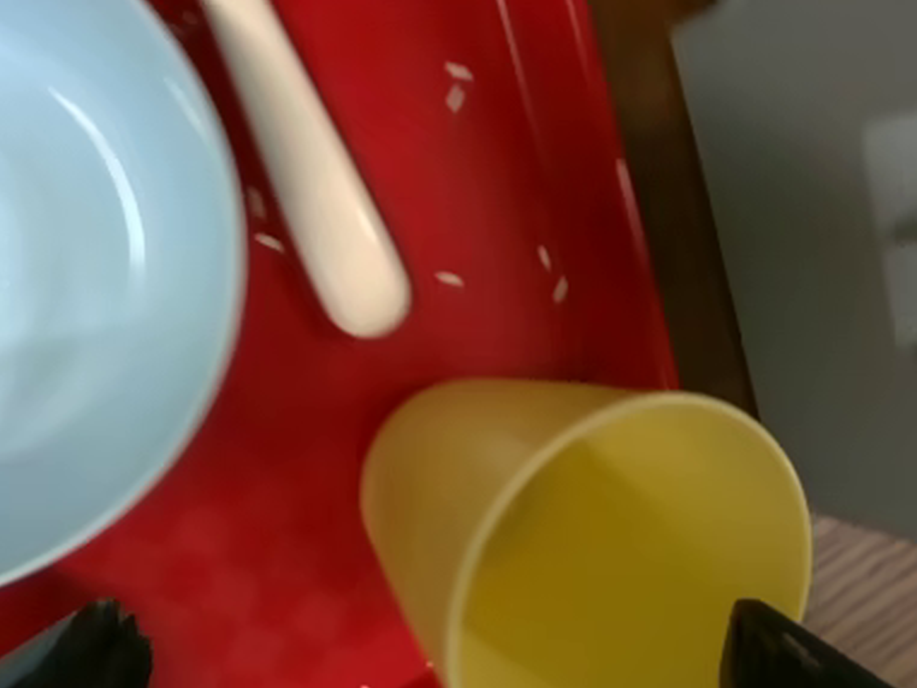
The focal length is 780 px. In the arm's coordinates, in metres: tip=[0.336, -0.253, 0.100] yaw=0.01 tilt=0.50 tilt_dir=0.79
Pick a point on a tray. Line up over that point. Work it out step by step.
Tray: pixel (237, 556)
Spot straight below the gripper: (274, 453)
Offset right in the picture ≈ -0.009 m
Offset up in the picture ≈ -0.025 m
Picture right, in the arm's axes = (cos(yaw), sin(yaw)) = (cos(0.01), sin(0.01)) = (1.000, 0.010)
Picture up, in the arm's axes = (-sin(yaw), cos(yaw)) = (-0.010, 1.000)
Move = offset right · picture right + offset up · picture up = -0.009 · (1.000, 0.010) + (-0.025) · (-0.010, 1.000) = (-0.009, -0.025) m
Target = tip + move = (0.336, -0.253) + (-0.009, -0.025) = (0.327, -0.278) m
Length of the move = √((-0.009)² + (-0.025)²) = 0.027 m
Lined up already (within 0.02 m)? 0.027 ≥ 0.02, so no
